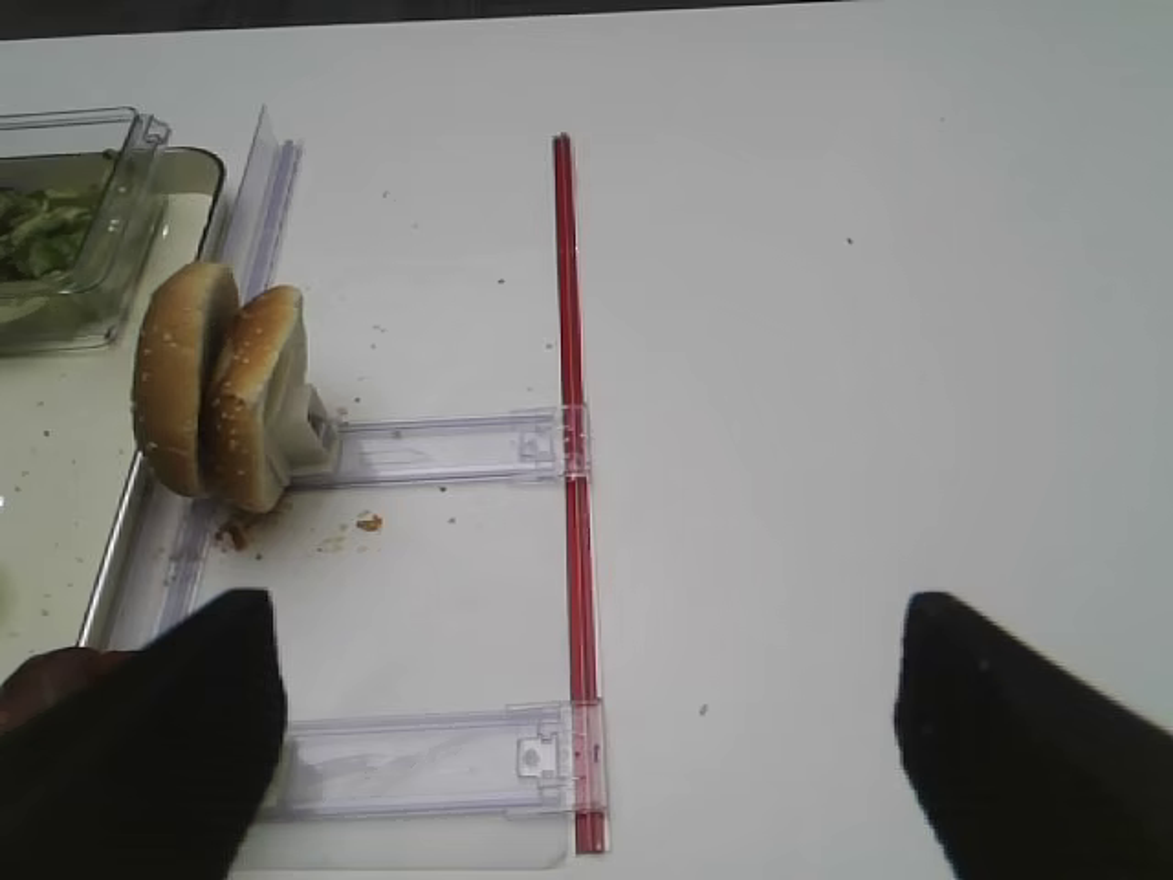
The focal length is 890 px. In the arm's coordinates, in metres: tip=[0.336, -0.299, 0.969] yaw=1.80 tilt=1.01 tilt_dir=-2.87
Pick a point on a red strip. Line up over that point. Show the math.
Red strip: at (572, 461)
Where the gripper would land: below the image
Gap right in the image ~ -0.023 m
Gap up in the image ~ 0.176 m
Image right, in the arm's axes = (cos(yaw), sin(yaw)) = (cos(1.80), sin(1.80)) = (-0.227, 0.974)
Image up, in the arm's axes = (-sin(yaw), cos(yaw)) = (-0.974, -0.227)
Move = gap right * image right + gap up * image up = -0.023 * (-0.227, 0.974) + 0.176 * (-0.974, -0.227) = (-0.166, -0.062) m
Target = tip + move = (0.336, -0.299) + (-0.166, -0.062) = (0.170, -0.361) m
Length of the move = sqrt((-0.166)**2 + (-0.062)**2) = 0.177 m
Lined up before moving (within 0.02 m)? 0.177 >= 0.02, so no
